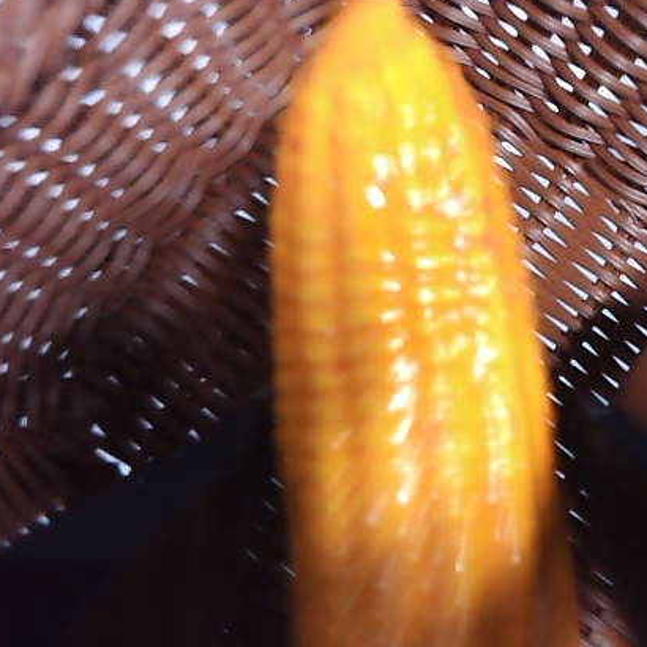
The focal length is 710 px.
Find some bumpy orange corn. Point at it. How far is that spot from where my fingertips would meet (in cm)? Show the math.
Where the fingertips would meet: at (425, 414), depth: about 13.3 cm
Bumpy orange corn: at (415, 442), depth: about 9.7 cm
Forward = object depth - fingertip depth = 9.7 - 13.3 = -3.6 cm
Right of the fingertips: about -0.1 cm
Down from the fingertips: about -0.3 cm
Distance = sqrt(forward^2 + right^2 + down^2) = sqrt((-3.6)^2 + (-0.1)^2 + (-0.3)^2) = 3.6 cm
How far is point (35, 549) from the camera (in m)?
0.077
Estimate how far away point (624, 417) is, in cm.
11.6
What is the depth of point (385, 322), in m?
0.099
